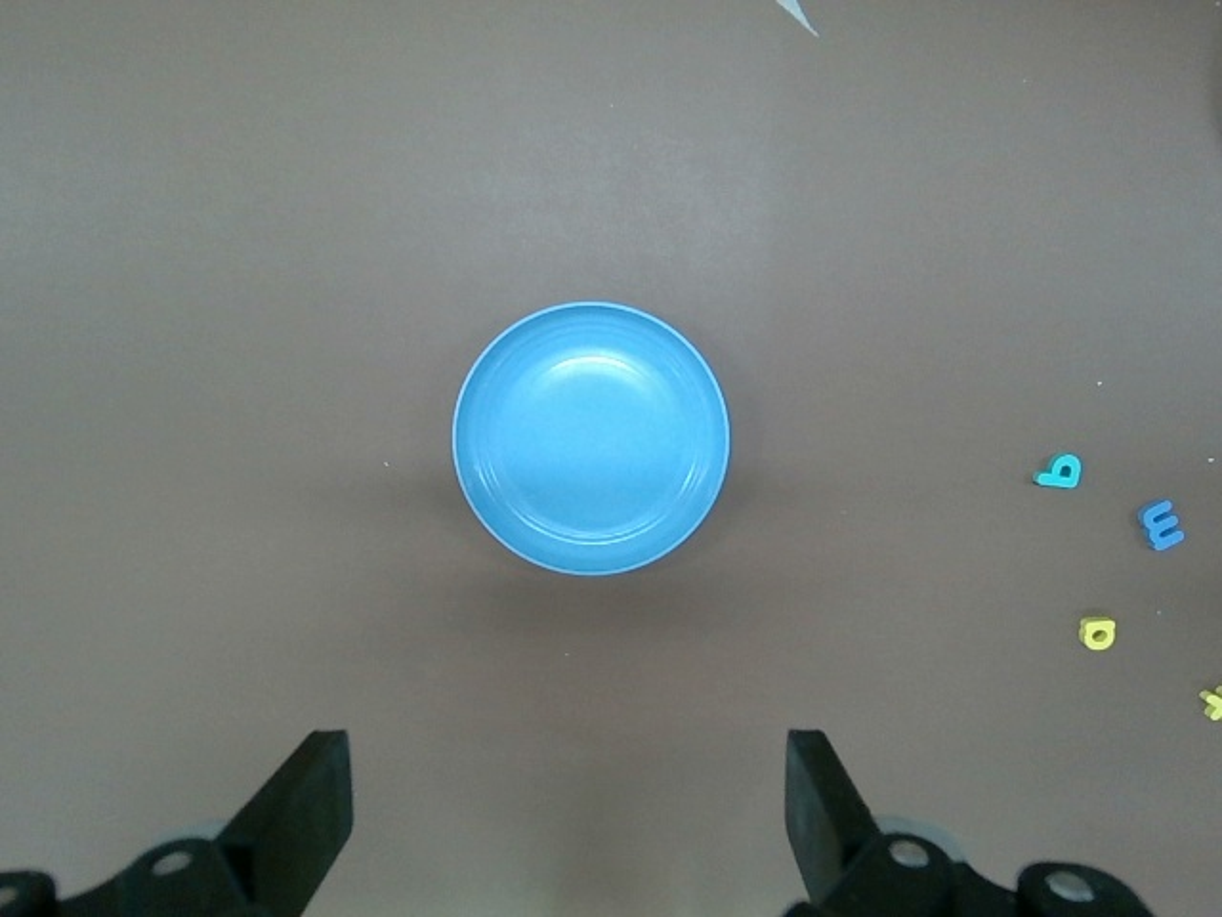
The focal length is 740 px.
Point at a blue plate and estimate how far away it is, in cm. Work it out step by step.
Position in the image: (592, 421)
Opposite edges: (453, 438), (728, 438)
Span in the image = 728 - 453 = 275 px
Physical span ~ 19.7 cm
Distance = focal length * physical span / span in the image = 740 * 19.7 / 275 = 53.0 cm
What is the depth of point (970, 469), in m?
0.56
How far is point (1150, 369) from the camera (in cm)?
55.0
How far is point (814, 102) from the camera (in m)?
0.51
